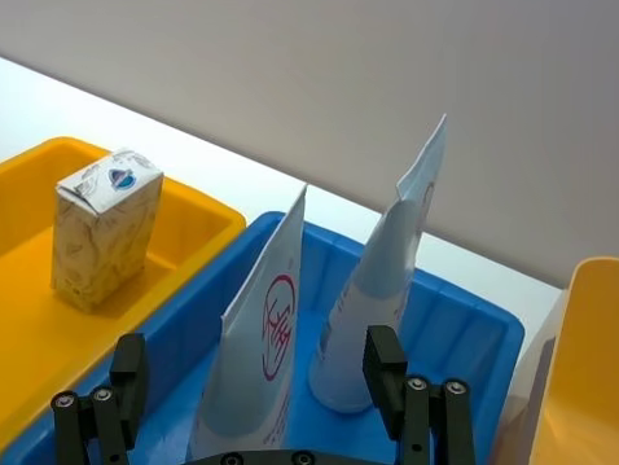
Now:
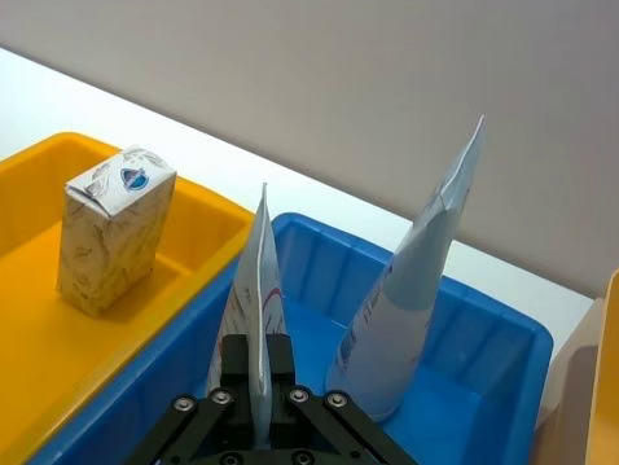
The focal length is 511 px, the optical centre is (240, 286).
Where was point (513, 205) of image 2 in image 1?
[494, 204]
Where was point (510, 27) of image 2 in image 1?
[484, 33]
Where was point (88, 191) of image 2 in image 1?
[78, 190]
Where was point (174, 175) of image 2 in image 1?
[160, 175]
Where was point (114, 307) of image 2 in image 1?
[106, 303]
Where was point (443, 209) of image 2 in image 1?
[400, 199]
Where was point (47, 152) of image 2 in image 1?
[42, 155]
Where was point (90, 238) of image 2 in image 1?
[80, 236]
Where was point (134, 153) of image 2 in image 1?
[122, 155]
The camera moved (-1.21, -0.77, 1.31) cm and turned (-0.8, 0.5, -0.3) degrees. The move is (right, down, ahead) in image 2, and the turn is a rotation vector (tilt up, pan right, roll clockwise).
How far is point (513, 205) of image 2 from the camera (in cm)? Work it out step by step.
Same point in image 1: (494, 204)
Lens distortion: small
Corrected for the turn = (494, 204) rotated by (0.8, -0.5, 0.3) degrees = (489, 198)
Disparity in x = 489 - 513 = -24 px
Pixels from centre = 489 - 240 = 249 px
Depth = (focal length · move right - pixels from centre · move ahead) / disparity = (511 · (-1.21) - 249 · 1.31) / (-24) = (-618.31 - 326.19) / (-24) = -944.5 / (-24) = 39.4 cm
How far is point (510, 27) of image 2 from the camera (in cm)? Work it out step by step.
Same point in image 1: (484, 33)
Lens distortion: small
Corrected for the turn = (484, 33) rotated by (0.8, -0.5, 0.3) degrees = (482, 26)
Disparity in x = 482 - 510 = -28 px
Pixels from centre = 482 - 240 = 242 px
Depth = (focal length · move right - pixels from centre · move ahead) / disparity = (511 · (-1.21) - 242 · 1.31) / (-28) = (-618.31 - 317.02) / (-28) = -935.33 / (-28) = 33.4 cm
